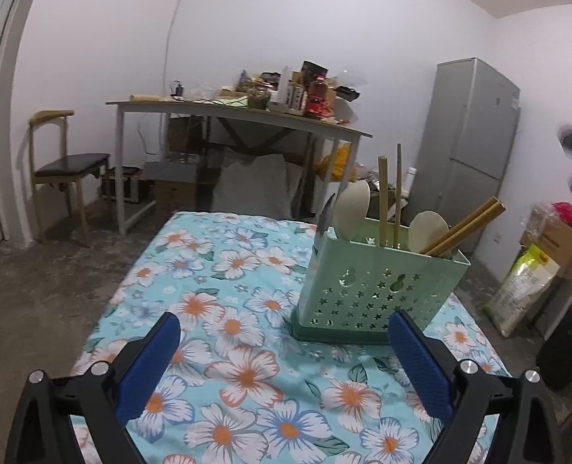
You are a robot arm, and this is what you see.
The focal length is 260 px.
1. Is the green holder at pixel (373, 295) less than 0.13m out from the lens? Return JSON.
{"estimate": false}
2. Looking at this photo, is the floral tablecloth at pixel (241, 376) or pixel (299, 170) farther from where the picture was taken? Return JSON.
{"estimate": "pixel (299, 170)"}
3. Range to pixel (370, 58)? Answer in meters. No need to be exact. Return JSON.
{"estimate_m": 1.9}
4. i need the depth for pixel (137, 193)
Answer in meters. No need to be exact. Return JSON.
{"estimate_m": 1.6}
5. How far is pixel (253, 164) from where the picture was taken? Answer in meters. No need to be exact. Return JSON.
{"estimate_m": 1.6}
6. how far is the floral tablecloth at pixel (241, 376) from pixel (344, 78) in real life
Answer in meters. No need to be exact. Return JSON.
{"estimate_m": 2.2}
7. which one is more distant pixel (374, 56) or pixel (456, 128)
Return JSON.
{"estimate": "pixel (374, 56)"}
